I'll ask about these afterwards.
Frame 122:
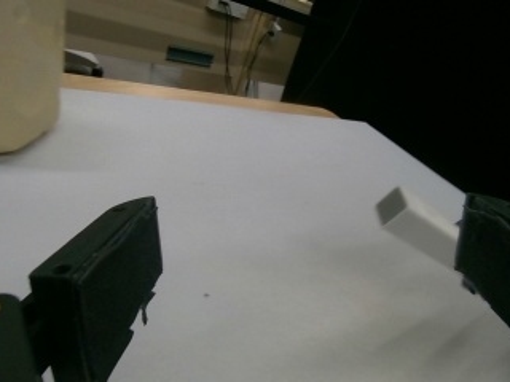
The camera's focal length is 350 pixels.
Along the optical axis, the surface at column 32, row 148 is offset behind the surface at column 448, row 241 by 9.0 cm.
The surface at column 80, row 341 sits 6.2 cm from the camera.
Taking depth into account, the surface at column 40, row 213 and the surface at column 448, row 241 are 24.0 cm apart.
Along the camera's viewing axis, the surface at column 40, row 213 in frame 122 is 21.9 cm out.
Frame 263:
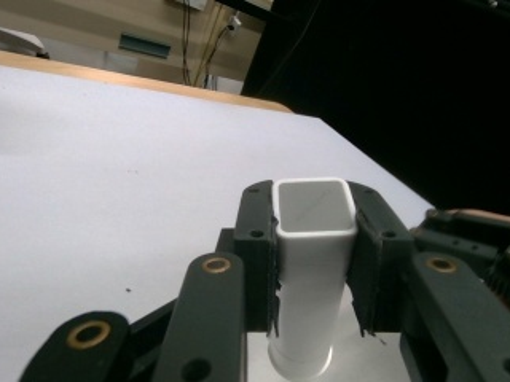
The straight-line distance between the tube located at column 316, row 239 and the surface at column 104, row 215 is 18.3 cm.
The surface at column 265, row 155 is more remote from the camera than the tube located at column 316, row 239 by 33.0 cm.
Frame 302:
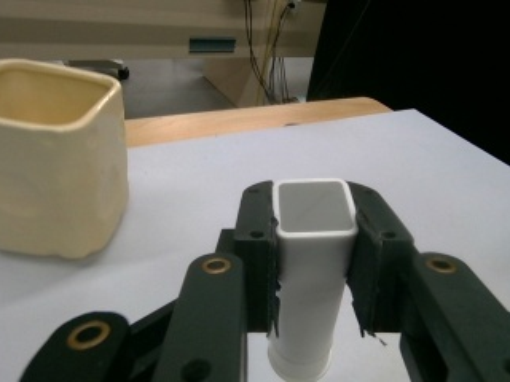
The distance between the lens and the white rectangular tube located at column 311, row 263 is 9.1 cm.
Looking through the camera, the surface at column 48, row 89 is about 24.6 cm away.
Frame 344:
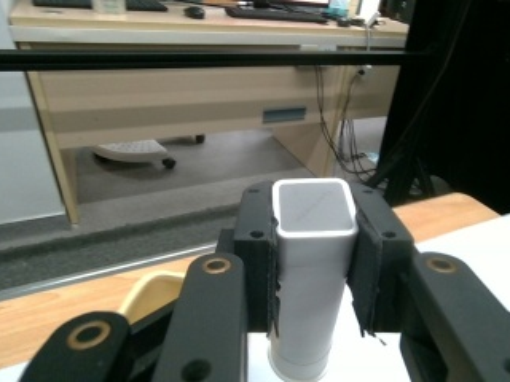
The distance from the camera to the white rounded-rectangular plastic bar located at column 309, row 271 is 9.2 cm.
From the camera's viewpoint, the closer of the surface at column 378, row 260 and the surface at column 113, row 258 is the surface at column 378, row 260.
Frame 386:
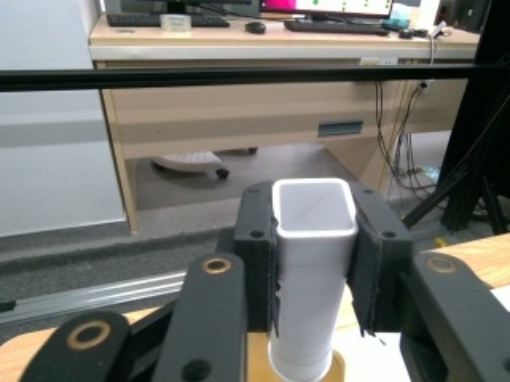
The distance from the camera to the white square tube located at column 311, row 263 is 9.1 cm.
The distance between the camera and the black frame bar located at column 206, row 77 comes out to 89.3 cm.
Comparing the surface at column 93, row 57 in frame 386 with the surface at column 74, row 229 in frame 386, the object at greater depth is the surface at column 74, row 229 in frame 386.
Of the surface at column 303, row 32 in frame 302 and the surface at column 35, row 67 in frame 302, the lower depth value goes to the surface at column 35, row 67 in frame 302.
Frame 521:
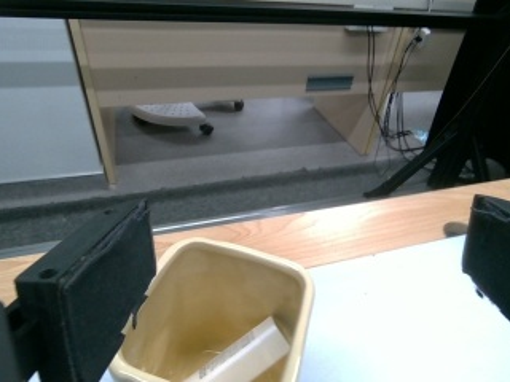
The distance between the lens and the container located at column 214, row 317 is 22.7 cm.
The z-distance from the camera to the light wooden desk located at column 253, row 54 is 124.6 cm.
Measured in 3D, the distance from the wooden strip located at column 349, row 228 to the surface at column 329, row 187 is 112.8 cm.
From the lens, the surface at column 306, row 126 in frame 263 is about 59.5 cm away.
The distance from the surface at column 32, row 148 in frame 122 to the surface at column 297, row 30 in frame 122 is 163.3 cm.
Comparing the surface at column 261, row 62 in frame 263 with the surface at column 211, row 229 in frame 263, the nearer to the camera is the surface at column 211, row 229 in frame 263.
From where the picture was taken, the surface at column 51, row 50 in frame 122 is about 24.6 cm away.
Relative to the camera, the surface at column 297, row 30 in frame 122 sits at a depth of 166.9 cm.
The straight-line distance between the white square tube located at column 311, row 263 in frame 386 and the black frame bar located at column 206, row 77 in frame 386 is 87.3 cm.
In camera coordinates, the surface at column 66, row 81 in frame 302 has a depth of 24.3 cm.
